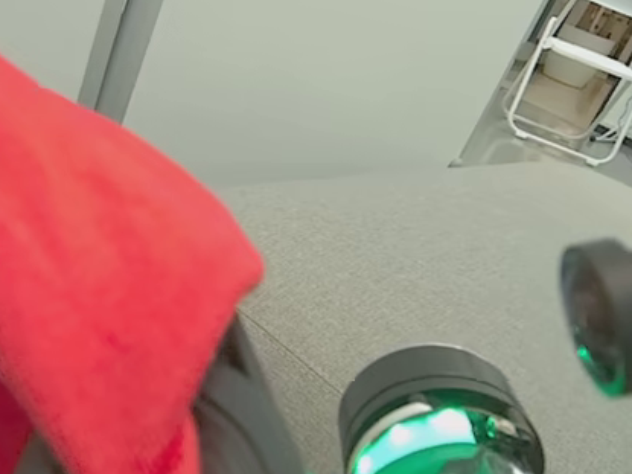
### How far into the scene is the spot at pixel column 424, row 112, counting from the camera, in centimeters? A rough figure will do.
Its depth is about 142 centimeters.

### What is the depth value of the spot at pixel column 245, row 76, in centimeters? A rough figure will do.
The depth is 100 centimeters.

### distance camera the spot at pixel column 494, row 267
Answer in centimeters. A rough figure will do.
Somewhere near 69 centimeters.

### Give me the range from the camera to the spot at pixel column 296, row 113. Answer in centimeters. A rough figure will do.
113 centimeters or so.

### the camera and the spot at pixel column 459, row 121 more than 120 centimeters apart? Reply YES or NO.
YES

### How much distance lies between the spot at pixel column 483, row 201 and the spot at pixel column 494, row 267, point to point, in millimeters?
Estimated: 189 millimeters.

